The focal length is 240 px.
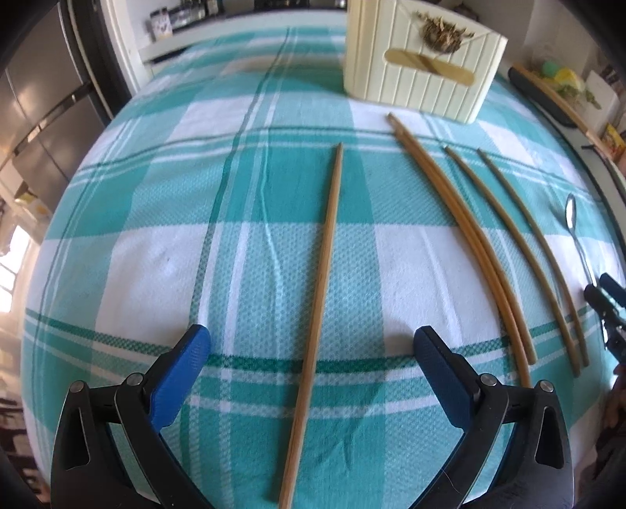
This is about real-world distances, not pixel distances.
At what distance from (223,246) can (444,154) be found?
190 millimetres

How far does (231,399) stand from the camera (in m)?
0.096

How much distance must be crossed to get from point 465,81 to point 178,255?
29.3 centimetres

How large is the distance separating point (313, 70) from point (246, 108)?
13.0 centimetres

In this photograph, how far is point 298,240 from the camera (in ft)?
0.439

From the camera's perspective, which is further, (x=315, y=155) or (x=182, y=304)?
(x=315, y=155)

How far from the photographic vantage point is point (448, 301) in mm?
118

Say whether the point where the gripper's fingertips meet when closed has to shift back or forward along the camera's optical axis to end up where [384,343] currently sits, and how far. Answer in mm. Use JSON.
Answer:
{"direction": "back", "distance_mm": 21}

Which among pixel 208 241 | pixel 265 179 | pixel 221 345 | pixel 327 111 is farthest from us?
pixel 327 111

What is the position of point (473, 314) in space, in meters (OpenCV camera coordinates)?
(0.093, 0.032, 0.113)

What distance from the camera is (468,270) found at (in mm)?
125

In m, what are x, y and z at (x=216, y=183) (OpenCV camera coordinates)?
(-0.065, -0.052, 0.154)

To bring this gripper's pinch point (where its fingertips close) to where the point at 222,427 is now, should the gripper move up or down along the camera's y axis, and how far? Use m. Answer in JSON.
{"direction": "down", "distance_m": 0.045}

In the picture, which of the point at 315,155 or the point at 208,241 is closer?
the point at 208,241

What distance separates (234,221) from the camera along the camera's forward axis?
0.139m

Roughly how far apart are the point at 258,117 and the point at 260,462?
251 mm

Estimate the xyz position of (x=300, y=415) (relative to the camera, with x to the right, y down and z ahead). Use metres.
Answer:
(-0.005, 0.070, 0.093)

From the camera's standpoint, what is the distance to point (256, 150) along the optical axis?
168 mm

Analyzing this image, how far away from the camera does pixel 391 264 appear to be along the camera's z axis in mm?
128

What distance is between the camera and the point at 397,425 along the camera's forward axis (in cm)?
9.0

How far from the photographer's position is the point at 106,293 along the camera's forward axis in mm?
117

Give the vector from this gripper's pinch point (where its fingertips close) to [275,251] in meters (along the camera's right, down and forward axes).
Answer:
(-0.019, -0.039, 0.000)

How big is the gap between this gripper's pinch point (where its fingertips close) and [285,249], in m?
0.043

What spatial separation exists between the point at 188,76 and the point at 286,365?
1.384 feet

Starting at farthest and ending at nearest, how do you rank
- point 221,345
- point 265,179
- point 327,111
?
1. point 327,111
2. point 265,179
3. point 221,345

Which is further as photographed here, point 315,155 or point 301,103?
point 301,103
